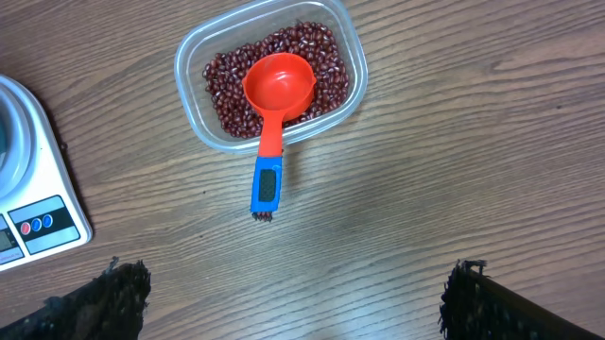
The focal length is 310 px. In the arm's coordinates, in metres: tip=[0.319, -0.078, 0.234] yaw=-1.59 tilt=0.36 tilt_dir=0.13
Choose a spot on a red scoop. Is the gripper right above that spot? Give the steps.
Red scoop: at (278, 85)
Where the gripper would land: (313, 184)
Offset right in the picture ≈ -0.034 m
Offset up in the picture ≈ 0.100 m
Picture right, in the arm's axes = (cos(yaw), sin(yaw)) = (cos(-1.59), sin(-1.59)) = (-0.019, -1.000)
Picture up, in the arm's axes = (-sin(yaw), cos(yaw)) = (1.000, -0.019)
Move = offset right * picture right + offset up * picture up = -0.034 * (-0.019, -1.000) + 0.100 * (1.000, -0.019) = (0.101, 0.032) m
New position = tip + move = (0.319, -0.078) + (0.101, 0.032) = (0.420, -0.046) m
Distance to move = sqrt(0.101^2 + 0.032^2) = 0.106 m
Lined up (within 0.02 m)? 0.106 >= 0.02, so no
